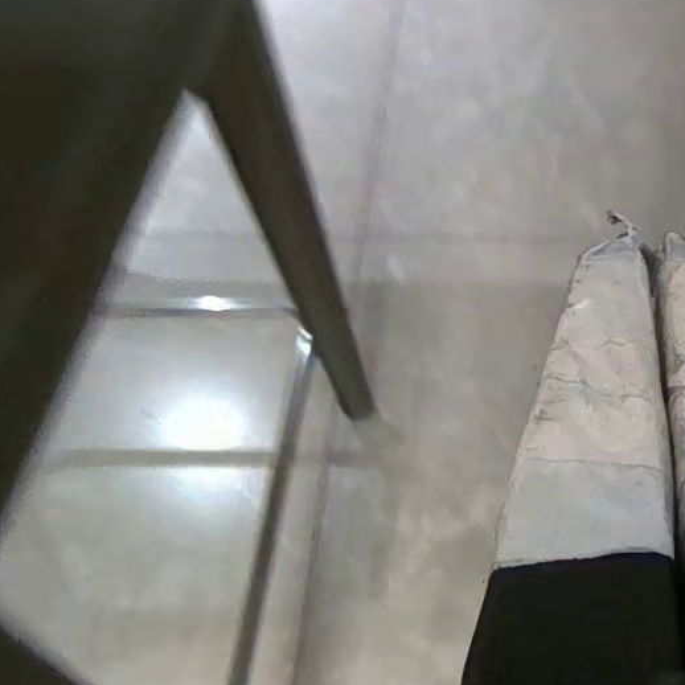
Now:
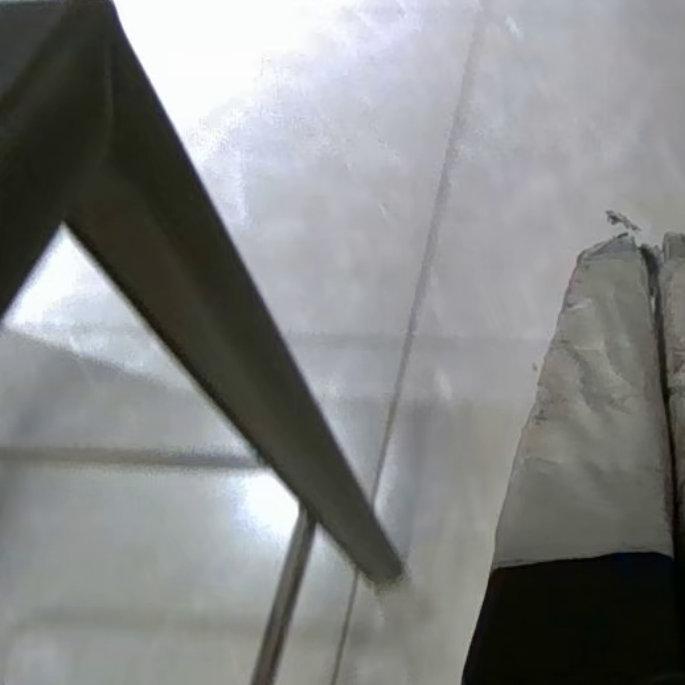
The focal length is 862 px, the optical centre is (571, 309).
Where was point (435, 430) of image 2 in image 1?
[391, 302]
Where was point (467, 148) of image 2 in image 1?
[399, 81]
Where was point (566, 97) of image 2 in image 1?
[483, 37]
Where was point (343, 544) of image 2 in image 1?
[333, 369]
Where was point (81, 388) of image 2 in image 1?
hidden
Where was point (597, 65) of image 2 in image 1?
[508, 11]
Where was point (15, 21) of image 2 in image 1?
out of view
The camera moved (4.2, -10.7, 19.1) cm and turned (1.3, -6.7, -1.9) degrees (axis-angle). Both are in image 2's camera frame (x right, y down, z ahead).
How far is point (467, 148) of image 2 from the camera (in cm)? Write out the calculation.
In image 1: (399, 81)
Lens distortion: small
Corrected for the turn = (399, 81) rotated by (-1.3, 6.7, 1.9) degrees = (510, 101)
Shift in y = 101 − 148 = -47 px
Pixels from centre = 101 − 309 = -208 px
Depth = (focal length × move down − pixels from centre × move ahead) / shift = (862 × (-10.7) − (-208) × 19.1) / (-47) = (-9223.4 − (-3972.8)) / (-47) = -5250.6 / (-47) = 111.7 cm
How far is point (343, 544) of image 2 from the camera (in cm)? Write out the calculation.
In image 1: (333, 369)
Lens distortion: small
Corrected for the turn = (333, 369) rotated by (-1.3, 6.7, 1.9) degrees = (436, 381)
Shift in y = 381 − 544 = -163 px
Pixels from centre = 381 − 309 = 72 px
Depth = (focal length × move down − pixels from centre × move ahead) / shift = (862 × (-10.7) − 72 × 19.1) / (-163) = (-9223.4 − 1375.2) / (-163) = -10598.6 / (-163) = 65.0 cm
